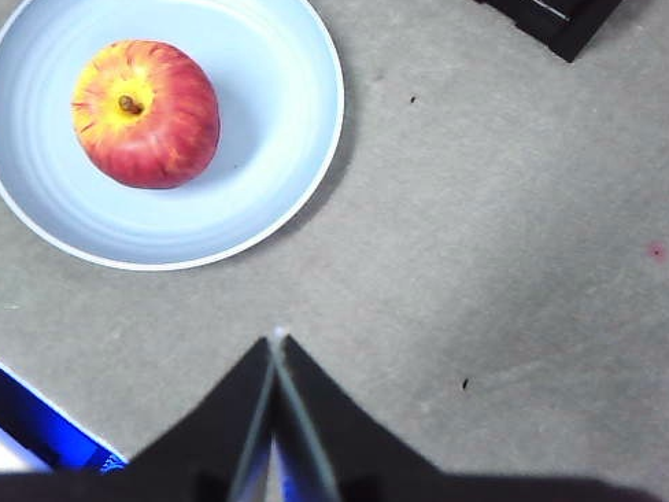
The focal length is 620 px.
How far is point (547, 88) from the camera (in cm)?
37.1
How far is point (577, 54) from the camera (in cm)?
36.9
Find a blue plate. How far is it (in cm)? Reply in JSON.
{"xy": [204, 0], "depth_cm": 38.4}
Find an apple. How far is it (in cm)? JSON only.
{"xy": [144, 100], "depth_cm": 29.0}
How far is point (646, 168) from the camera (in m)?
0.358
